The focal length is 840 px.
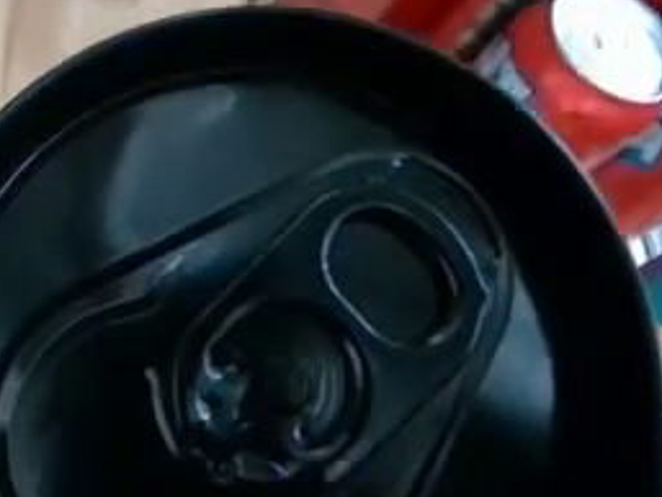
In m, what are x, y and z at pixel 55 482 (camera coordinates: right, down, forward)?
(-0.023, 0.020, 0.069)

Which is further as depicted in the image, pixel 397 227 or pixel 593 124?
pixel 593 124

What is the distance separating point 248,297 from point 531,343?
0.028 metres

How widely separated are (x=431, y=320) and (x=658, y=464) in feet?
0.066

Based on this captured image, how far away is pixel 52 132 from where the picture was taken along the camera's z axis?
0.239ft

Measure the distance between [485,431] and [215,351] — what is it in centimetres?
2.8

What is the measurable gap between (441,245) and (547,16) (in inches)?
10.82

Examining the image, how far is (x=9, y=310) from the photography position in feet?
0.232

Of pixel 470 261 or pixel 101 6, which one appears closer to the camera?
pixel 470 261

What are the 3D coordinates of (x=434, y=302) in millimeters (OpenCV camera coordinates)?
(9, 5, 80)

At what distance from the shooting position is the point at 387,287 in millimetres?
79

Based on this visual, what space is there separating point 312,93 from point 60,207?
0.087ft

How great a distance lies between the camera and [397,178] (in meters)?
0.080

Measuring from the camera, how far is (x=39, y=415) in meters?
0.070

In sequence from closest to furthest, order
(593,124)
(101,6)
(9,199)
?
(9,199)
(593,124)
(101,6)

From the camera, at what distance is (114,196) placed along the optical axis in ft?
0.244

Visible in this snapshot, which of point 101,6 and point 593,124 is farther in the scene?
point 101,6

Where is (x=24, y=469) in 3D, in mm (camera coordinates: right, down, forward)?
(-26, 19, 69)

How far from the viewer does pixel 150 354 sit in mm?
72

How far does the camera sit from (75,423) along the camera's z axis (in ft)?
0.229

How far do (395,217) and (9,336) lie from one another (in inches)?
1.43

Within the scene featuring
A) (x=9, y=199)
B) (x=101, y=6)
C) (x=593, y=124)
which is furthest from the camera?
(x=101, y=6)

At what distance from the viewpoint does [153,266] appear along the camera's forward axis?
2.88 inches
